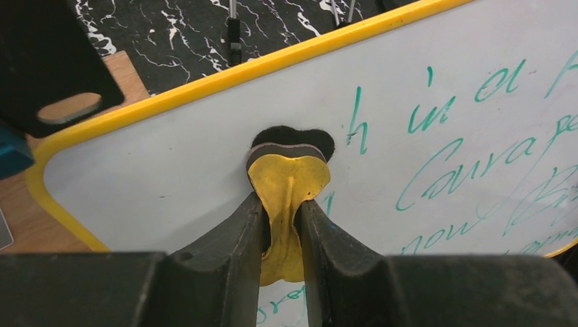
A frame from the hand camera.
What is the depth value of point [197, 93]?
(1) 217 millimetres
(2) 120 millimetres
2
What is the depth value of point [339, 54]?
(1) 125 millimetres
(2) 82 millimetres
1
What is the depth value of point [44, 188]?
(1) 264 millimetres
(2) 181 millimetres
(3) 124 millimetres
3
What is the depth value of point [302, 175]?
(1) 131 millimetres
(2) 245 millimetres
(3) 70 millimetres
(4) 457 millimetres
1
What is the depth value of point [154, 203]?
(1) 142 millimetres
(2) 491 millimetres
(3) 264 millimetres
1
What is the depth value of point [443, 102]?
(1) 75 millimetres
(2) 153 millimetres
2
